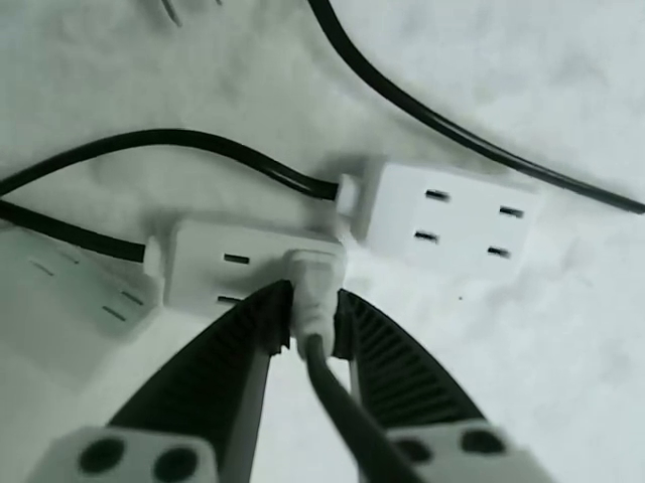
- Tell me the distance from the viewpoint to the surface at x=217, y=29.
- Around 12.7 cm.
- Tell me the distance from the viewpoint to the white two-prong plug at x=317, y=270.
- Around 12.9 cm.
- Tell me the distance from the viewpoint to the surface at x=21, y=171.
- Around 13.2 cm.
